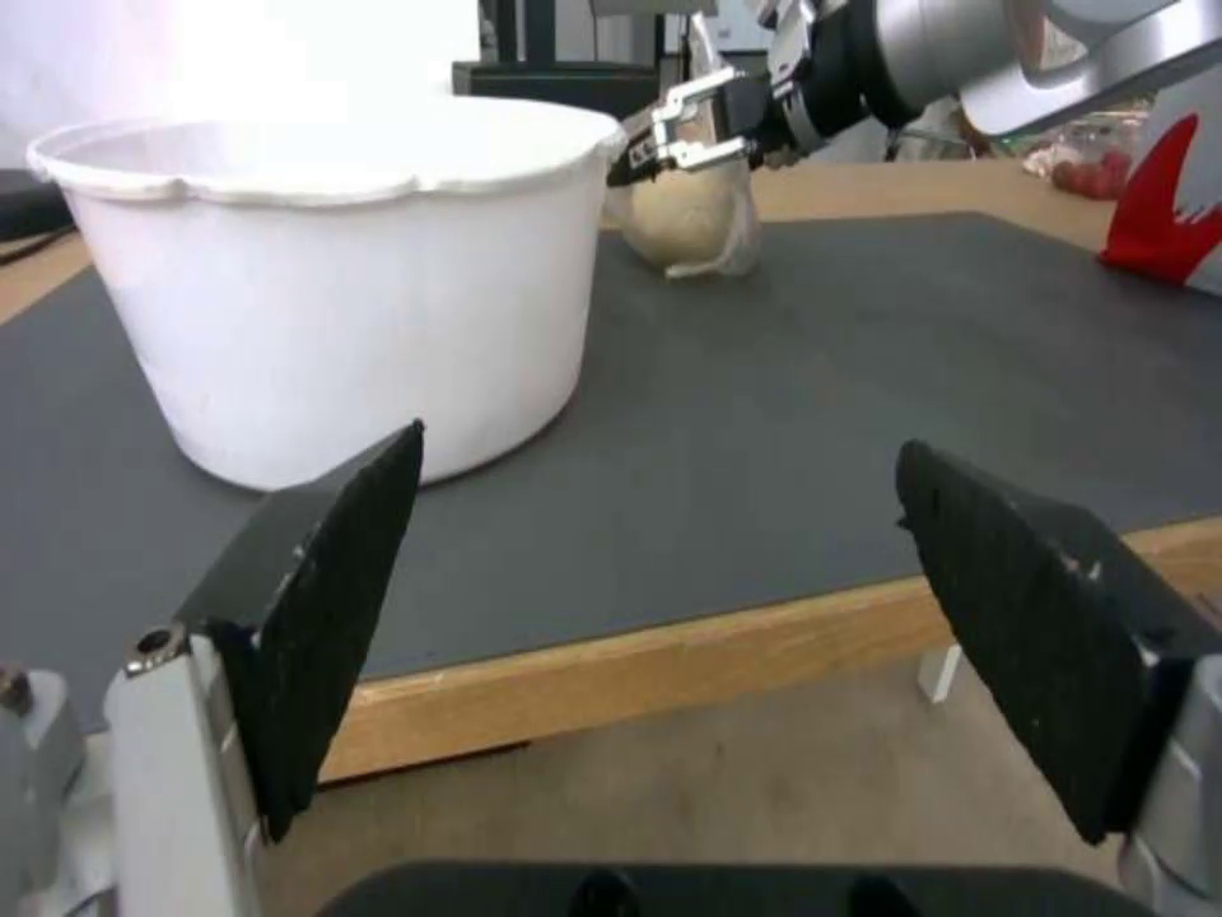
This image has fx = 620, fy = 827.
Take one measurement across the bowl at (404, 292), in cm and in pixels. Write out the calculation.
Actual size ~ 18.7 cm
Edges: (118, 315), (592, 277)
Apparent size = sqrt((592 - 118)**2 + (315 - 277)**2) = 476 px
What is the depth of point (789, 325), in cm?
38.9
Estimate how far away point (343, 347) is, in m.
0.22
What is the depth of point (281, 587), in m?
0.08
